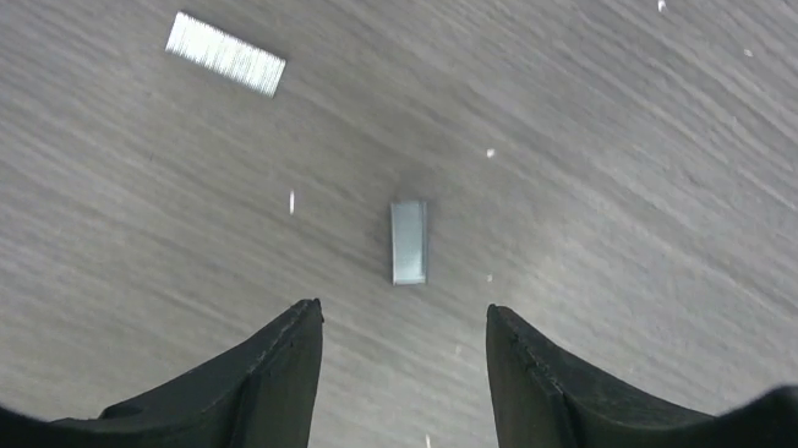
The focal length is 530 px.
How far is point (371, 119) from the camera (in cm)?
17.4
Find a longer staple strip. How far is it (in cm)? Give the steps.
Position in the image: (200, 43)
Edge pixels: (172, 30), (279, 79)
Size in the image = √((279 - 172)² + (79 - 30)²) = 118 px
Physical size ≈ 3.4 cm
Distance from the camera = focal length · physical size / size in the image = 530 · 3.4 / 118 = 15.3 cm
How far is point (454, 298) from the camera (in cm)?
19.5
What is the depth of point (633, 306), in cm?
20.4
